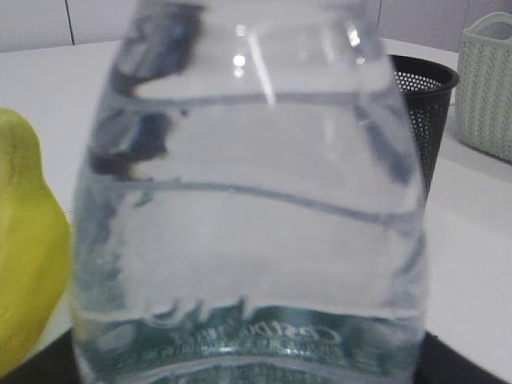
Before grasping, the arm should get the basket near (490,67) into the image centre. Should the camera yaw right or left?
right

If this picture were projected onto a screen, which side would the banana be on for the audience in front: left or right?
left

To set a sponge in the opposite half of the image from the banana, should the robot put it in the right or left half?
right

